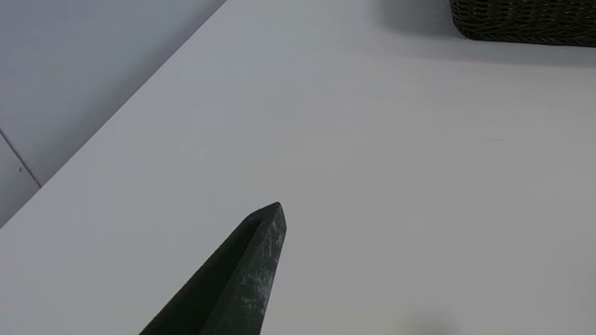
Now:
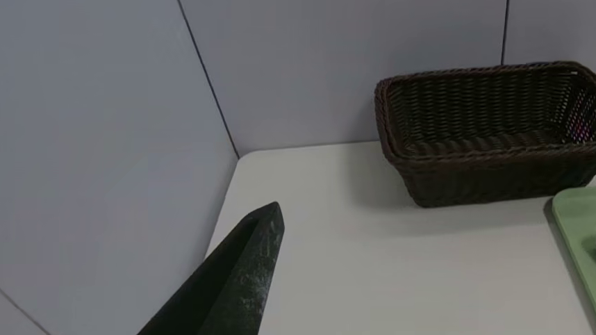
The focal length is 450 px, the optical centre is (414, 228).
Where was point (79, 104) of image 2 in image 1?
out of view
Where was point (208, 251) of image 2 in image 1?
[183, 46]
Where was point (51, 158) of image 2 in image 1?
out of view
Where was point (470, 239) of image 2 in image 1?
[534, 72]
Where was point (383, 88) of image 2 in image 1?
out of view
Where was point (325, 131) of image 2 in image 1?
out of view
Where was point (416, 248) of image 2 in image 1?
[460, 71]
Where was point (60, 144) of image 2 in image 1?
out of view
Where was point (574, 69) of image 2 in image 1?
out of view
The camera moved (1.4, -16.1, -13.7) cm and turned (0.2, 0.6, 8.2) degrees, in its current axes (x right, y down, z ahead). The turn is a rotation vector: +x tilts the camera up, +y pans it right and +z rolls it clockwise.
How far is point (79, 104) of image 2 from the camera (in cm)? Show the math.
In image 1: out of view, so can't triangulate
Depth by eye ≈ 35.5 cm
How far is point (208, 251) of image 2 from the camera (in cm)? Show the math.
In image 1: (183, 46)
Lens distortion: small
Corrected for the turn = (183, 46) rotated by (-0.2, -0.6, -8.2) degrees = (154, 82)
Shift in y = 82 - 251 = -169 px
Pixels from centre = 82 - 228 = -146 px
Depth = (focal length × move down - pixels from centre × move ahead) / shift = (450 × (-16.1) - (-146) × (-13.7)) / (-169) = (-7245 - 2000.2) / (-169) = -9245.2 / (-169) = 54.7 cm
